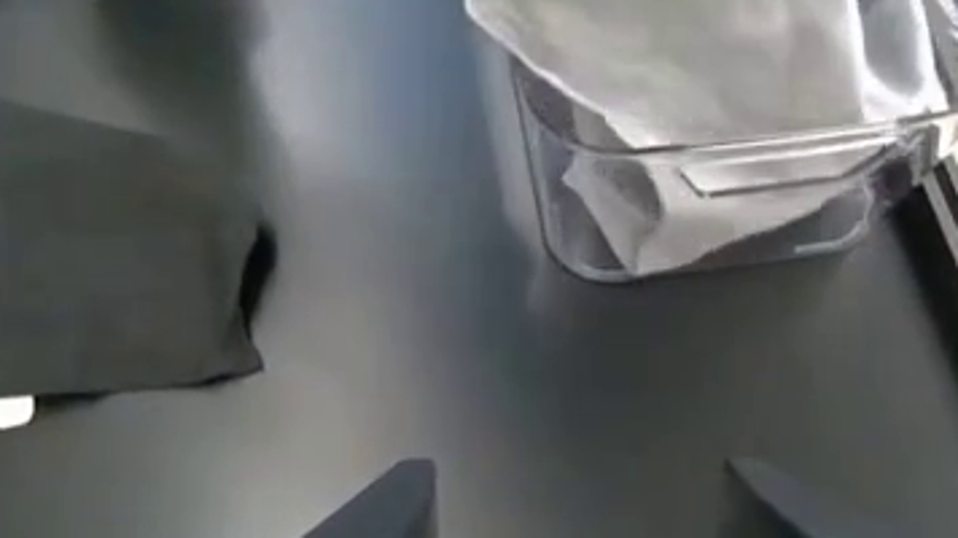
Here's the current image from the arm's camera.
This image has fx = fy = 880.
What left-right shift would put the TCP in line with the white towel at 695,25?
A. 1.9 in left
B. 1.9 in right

B. 1.9 in right

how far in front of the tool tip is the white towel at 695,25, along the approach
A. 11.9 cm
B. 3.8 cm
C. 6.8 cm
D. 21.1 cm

D. 21.1 cm

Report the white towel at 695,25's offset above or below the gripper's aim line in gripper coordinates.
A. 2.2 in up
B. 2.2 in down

A. 2.2 in up

